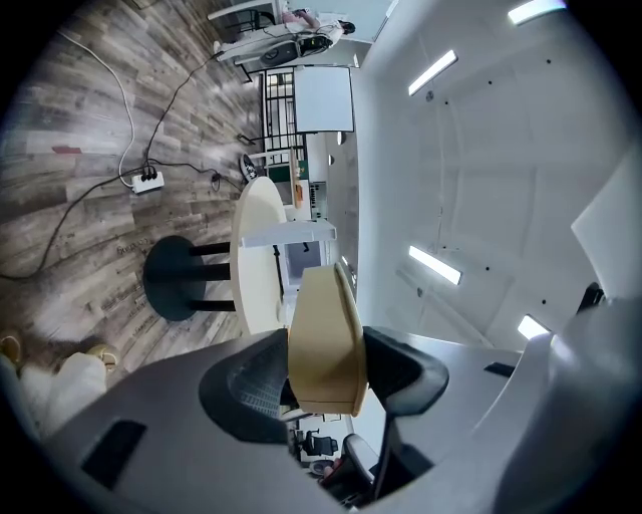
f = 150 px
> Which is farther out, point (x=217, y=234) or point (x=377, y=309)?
Point (x=377, y=309)
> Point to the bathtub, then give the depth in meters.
This photo doesn't show any bathtub.
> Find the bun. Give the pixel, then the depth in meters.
I don't see a bun.
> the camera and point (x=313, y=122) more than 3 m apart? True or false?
False
